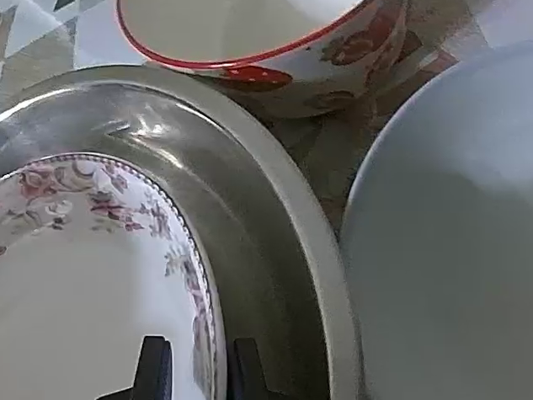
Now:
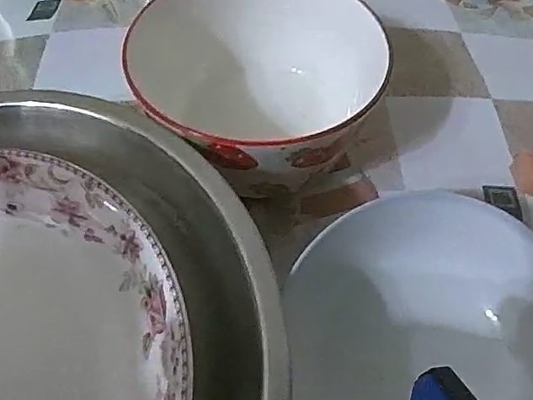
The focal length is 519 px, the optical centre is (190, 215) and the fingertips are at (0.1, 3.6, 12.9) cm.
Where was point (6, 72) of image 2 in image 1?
[47, 69]
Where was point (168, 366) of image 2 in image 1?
[209, 350]
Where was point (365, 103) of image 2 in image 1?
out of view
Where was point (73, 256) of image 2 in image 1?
[122, 252]
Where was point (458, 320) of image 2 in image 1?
out of view
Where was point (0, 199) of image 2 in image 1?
[46, 216]
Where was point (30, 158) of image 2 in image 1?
[55, 162]
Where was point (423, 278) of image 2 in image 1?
[531, 157]
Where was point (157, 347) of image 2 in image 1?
[202, 330]
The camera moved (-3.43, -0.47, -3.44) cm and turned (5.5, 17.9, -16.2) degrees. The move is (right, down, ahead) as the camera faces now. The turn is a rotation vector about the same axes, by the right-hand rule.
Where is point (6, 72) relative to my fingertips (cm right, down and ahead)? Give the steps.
Same point in image 1: (47, 69)
Lens distortion: too large to triangulate
Depth ≈ 29.8 cm
Right of the camera ≈ -11.4 cm
Down from the camera ≈ -8.8 cm
From the fingertips = (right, down, depth) - fingertips = (-11.4, -8.8, 29.8) - (0.1, 3.6, 12.9) = (-11.5, -12.4, 16.9) cm
If I closed now, would that point be between the fingertips? no
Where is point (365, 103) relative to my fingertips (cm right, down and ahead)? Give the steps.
Same point in image 1: out of view, so can't triangulate
Depth ≈ 18.4 cm
Right of the camera ≈ 6.6 cm
Down from the camera ≈ -4.2 cm
From the fingertips = (right, down, depth) - fingertips = (6.6, -4.2, 18.4) - (0.1, 3.6, 12.9) = (6.5, -7.8, 5.5) cm
If I closed now, would that point be between the fingertips? no
